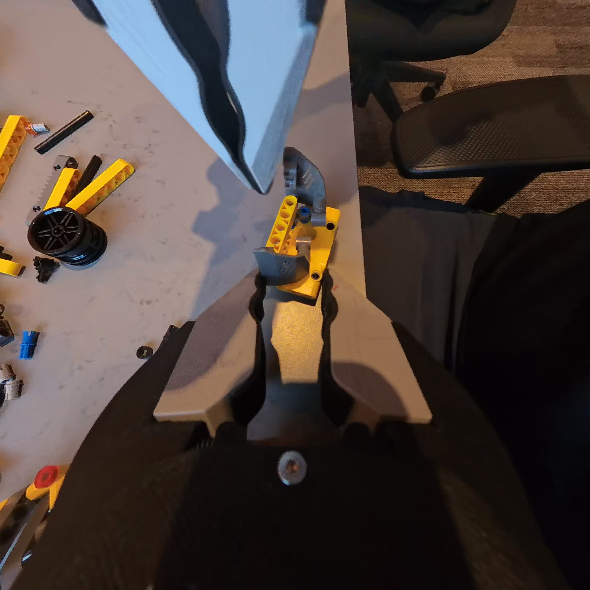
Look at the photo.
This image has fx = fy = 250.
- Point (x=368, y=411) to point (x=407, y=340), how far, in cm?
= 3.2
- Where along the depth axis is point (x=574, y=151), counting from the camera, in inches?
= 8.7
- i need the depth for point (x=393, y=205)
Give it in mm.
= 275
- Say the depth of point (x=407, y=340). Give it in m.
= 0.085
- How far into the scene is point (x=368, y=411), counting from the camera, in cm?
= 6.4
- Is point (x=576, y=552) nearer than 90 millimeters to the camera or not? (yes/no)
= No.
